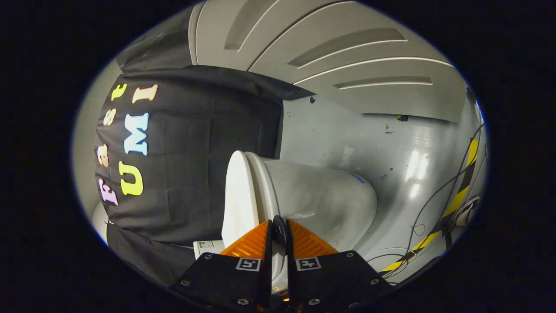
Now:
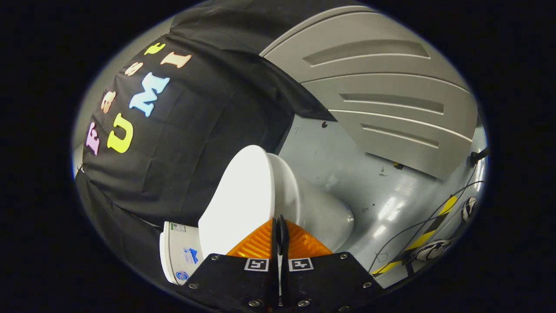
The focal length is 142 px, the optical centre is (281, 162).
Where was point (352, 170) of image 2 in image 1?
[356, 138]
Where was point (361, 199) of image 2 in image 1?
[375, 166]
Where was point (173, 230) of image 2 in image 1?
[202, 248]
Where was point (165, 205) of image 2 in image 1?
[196, 226]
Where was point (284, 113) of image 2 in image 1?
[272, 103]
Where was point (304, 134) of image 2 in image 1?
[297, 116]
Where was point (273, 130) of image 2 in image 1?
[268, 122]
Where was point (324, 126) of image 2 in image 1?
[312, 101]
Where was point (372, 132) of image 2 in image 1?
[351, 91]
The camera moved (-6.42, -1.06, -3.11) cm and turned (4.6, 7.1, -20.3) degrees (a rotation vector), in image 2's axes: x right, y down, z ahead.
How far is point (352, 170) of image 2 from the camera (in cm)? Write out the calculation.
Match in image 1: (356, 138)
Lens distortion: too large to triangulate
Estimated depth ≈ 58.2 cm
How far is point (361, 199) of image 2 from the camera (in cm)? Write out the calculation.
Match in image 1: (375, 166)
Lens distortion: too large to triangulate
Estimated depth ≈ 49.0 cm
